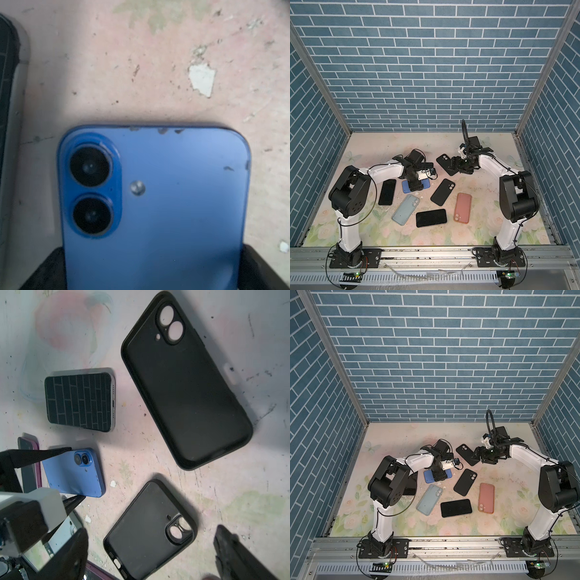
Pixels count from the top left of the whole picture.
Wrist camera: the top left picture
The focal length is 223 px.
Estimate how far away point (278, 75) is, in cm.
8.2
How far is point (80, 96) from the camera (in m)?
0.093
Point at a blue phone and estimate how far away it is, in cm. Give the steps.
Location: (151, 202)
Opposite edges: (60, 216), (245, 216)
Size in pixels = 245 - 60 = 185 px
Physical size ≈ 6.7 cm
Distance = focal length * physical size / size in pixels = 223 * 6.7 / 185 = 8.1 cm
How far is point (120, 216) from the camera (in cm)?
7.9
